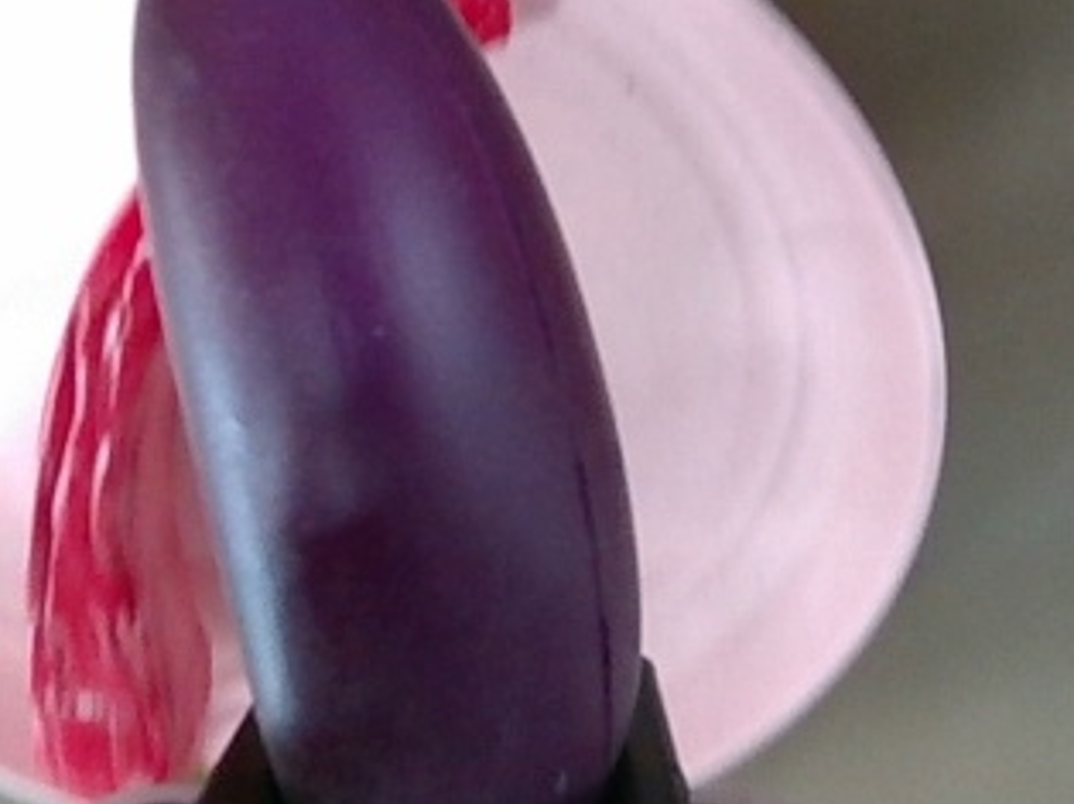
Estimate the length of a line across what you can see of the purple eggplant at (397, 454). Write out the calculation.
True size ≈ 3.5 cm
Edges: (207, 490), (611, 414)
Size in the image = √((611 − 207)² + (490 − 414)²) = 411 px
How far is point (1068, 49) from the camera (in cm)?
19.4
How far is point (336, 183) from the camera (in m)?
0.101
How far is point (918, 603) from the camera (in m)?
0.252
